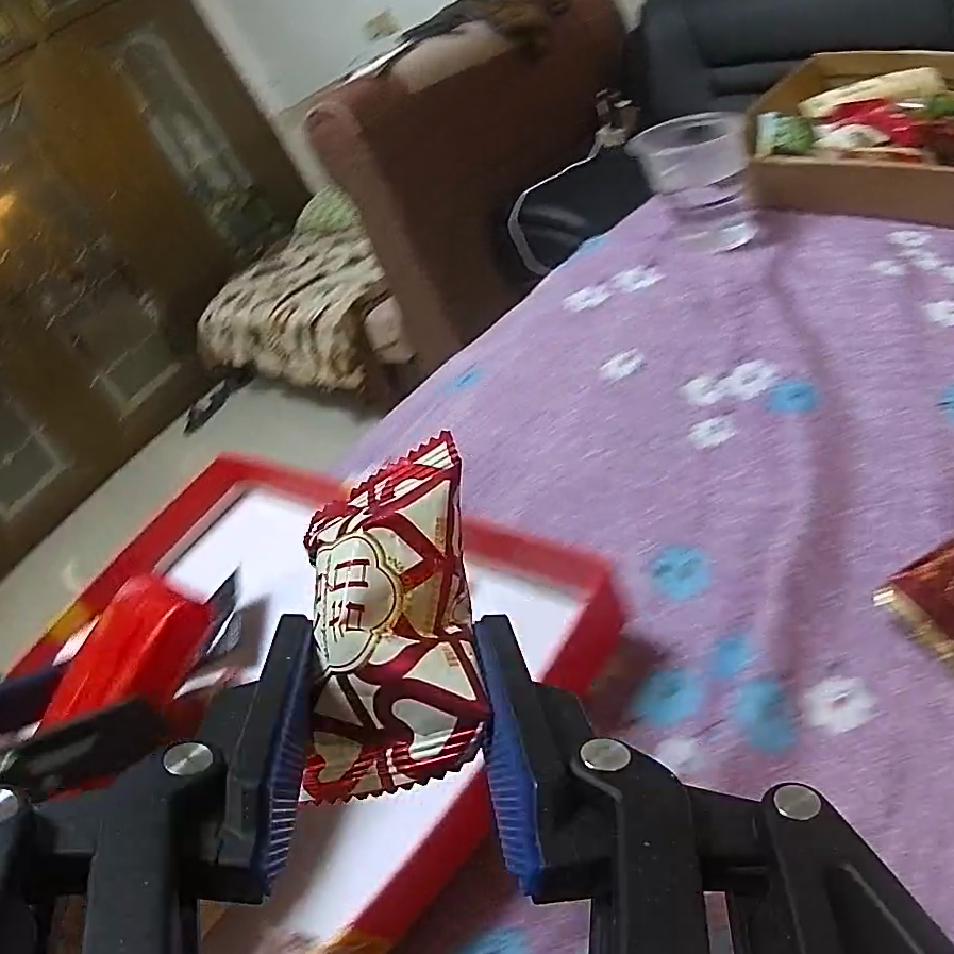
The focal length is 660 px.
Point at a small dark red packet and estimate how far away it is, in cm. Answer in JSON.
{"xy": [935, 599], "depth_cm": 13.8}
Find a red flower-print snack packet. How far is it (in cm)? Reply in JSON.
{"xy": [403, 705], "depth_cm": 10.8}
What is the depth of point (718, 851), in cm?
6.4
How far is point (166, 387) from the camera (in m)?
3.02
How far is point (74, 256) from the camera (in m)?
2.63
